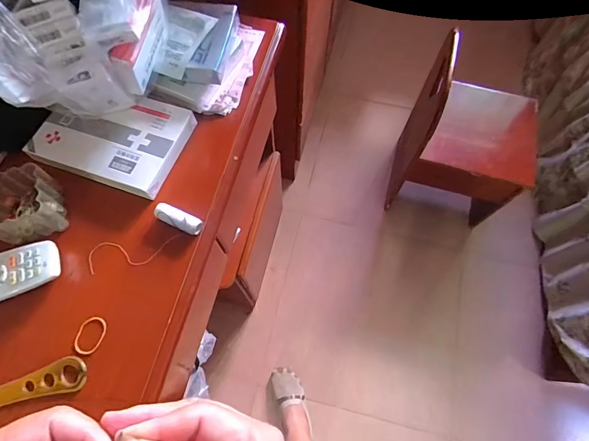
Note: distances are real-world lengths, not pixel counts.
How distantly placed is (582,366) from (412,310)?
1.561 ft

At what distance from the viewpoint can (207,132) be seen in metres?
0.476

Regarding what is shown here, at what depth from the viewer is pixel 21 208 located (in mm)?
398

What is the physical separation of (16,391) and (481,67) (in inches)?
83.15

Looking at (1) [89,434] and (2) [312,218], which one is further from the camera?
(2) [312,218]

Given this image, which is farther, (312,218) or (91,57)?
(312,218)

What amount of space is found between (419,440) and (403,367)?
0.210 metres

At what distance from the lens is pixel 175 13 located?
475mm

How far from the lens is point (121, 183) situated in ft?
1.411

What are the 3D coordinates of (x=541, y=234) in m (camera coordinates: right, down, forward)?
(0.898, 0.052, 1.250)

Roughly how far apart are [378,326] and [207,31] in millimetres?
1086

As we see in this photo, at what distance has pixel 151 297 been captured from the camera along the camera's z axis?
0.386 metres

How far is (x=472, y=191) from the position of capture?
1245 mm

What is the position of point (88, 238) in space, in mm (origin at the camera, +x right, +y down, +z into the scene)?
(-247, 22, 413)

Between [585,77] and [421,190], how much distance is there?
0.660 metres

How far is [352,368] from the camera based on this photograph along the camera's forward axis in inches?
44.23

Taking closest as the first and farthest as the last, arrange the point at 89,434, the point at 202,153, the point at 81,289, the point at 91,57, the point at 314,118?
1. the point at 89,434
2. the point at 91,57
3. the point at 81,289
4. the point at 202,153
5. the point at 314,118

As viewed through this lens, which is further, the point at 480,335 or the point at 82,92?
the point at 480,335

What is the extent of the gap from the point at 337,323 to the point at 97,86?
99.3 centimetres

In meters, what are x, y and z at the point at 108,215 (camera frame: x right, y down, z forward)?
(-0.230, -0.006, 0.425)

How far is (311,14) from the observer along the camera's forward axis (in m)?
1.162

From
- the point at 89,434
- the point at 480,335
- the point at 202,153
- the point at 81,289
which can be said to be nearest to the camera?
the point at 89,434

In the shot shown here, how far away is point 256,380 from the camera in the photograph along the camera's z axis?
1100 millimetres
